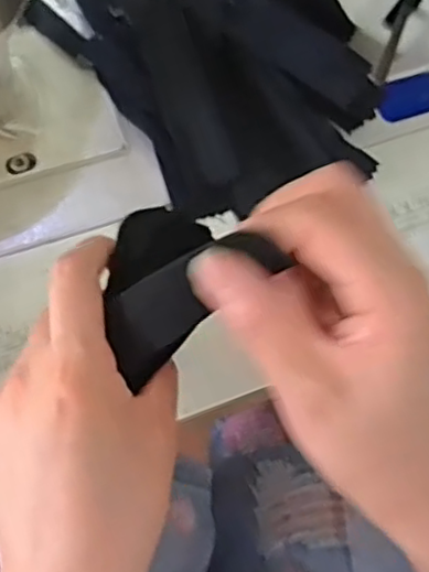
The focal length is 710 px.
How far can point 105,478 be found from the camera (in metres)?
0.274

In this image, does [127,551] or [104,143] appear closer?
[127,551]

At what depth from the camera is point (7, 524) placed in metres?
0.290

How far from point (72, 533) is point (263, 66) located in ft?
0.917

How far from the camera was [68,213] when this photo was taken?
16.02 inches

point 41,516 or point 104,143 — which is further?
point 104,143

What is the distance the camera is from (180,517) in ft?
1.585

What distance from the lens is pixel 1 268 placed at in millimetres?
392

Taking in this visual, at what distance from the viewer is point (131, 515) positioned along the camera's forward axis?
28.1cm

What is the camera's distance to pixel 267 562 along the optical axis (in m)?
0.591

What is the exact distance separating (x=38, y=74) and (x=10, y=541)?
256 millimetres

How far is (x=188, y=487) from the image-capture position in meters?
0.498

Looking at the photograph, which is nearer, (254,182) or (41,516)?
(41,516)

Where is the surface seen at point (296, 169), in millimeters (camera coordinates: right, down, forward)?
(49, -71, 429)

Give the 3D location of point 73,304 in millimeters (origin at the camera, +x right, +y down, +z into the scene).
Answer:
(-55, 7, 278)

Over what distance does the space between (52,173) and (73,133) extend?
2.7 centimetres

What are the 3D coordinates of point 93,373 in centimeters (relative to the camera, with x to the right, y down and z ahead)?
(-4.7, 3.2, 27.5)

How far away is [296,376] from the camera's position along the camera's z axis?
0.257 meters

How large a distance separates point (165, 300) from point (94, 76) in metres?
0.202

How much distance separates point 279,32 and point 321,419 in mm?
254

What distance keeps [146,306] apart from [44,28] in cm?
23.0
